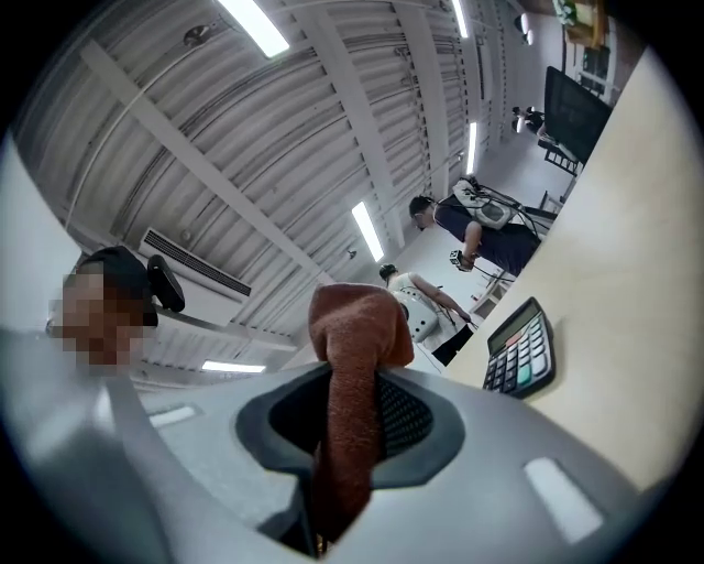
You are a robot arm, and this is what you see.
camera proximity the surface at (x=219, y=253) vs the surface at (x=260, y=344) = surface at (x=219, y=253)
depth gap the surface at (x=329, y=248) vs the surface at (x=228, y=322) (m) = 0.88
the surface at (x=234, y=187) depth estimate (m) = 1.34
